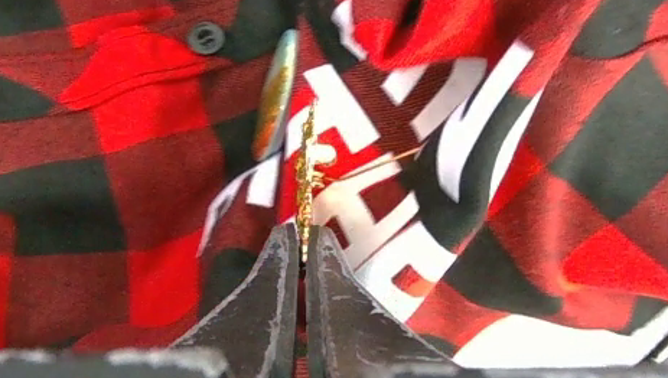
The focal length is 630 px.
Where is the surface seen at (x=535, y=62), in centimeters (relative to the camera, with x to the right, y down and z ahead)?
(4.0, -2.5, 12.4)

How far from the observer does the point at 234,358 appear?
77mm

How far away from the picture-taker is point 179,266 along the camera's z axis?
209 millimetres

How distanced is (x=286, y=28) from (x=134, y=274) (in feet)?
0.332

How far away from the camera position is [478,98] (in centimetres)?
13.3

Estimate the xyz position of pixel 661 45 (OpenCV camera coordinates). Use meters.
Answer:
(0.083, -0.037, 0.159)

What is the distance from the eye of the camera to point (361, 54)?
149 mm

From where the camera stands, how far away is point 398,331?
0.287ft

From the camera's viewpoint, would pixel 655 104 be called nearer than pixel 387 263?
No

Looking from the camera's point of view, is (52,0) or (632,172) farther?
(52,0)

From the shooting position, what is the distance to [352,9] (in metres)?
0.147

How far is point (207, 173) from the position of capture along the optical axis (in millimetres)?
214

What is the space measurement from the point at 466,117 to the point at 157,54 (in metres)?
0.124

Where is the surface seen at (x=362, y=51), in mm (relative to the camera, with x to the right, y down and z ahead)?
(7, -33, 147)

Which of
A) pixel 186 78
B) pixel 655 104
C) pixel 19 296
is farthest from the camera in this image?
pixel 186 78

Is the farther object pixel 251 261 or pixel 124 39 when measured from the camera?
pixel 124 39

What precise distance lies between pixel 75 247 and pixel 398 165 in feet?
0.390

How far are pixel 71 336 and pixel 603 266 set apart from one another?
6.80 inches

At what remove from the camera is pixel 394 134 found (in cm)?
14.8

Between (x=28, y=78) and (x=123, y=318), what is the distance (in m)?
0.085

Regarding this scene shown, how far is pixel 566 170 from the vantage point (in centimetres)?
19.1

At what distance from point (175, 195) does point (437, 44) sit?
0.112 m

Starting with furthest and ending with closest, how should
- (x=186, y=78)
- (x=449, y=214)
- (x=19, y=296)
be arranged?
(x=186, y=78) > (x=19, y=296) > (x=449, y=214)
